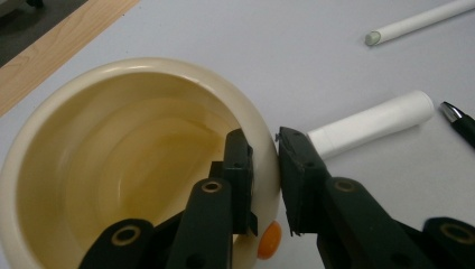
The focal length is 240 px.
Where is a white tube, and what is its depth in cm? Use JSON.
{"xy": [402, 112], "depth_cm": 16.8}
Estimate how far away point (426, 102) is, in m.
0.17
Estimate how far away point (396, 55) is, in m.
0.21
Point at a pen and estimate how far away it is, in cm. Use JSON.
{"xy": [462, 122], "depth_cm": 17.4}
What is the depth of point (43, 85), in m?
0.24
